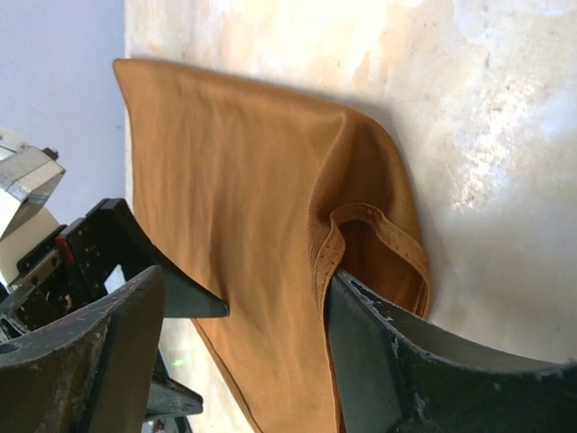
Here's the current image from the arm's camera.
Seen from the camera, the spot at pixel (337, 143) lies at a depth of 15.8 cm.
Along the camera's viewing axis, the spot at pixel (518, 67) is 11.1 cm out.
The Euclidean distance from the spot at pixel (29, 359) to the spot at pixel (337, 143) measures 12.7 cm.
